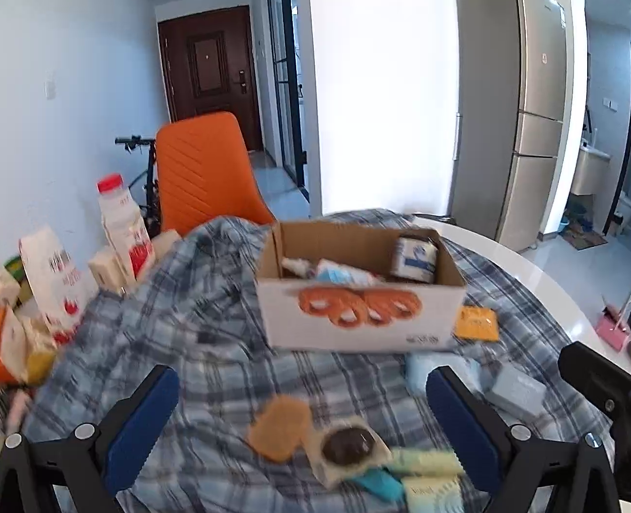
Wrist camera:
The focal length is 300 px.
1. How far does the camera sit from the spot at column 220, row 57?
Around 305 cm
2. Is the spot at column 437, row 442 or the spot at column 186, row 382 the nearer one?
The spot at column 437, row 442
3. Estimate how far the spot at column 96, row 101 lies from the spot at column 371, row 108 in the physical scene.
Around 157 cm
4. Can you tell how far the spot at column 296, row 398 is from the camera?
Around 25 cm
5. Give me the depth of the spot at column 374, row 270.
Around 38 cm
